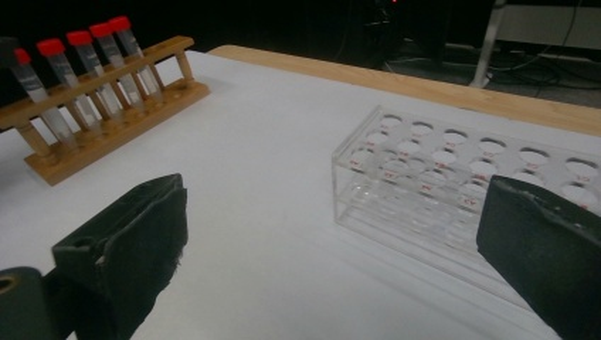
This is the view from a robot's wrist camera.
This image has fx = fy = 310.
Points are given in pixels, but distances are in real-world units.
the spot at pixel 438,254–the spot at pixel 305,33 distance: 152.2 cm
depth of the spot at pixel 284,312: 20.9 cm
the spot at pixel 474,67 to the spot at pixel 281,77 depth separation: 126.7 cm
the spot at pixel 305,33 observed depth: 155.0 cm
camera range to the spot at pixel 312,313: 20.6 cm
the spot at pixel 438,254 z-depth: 22.7 cm
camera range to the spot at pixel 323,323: 20.0 cm
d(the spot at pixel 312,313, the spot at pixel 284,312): 1.9 cm
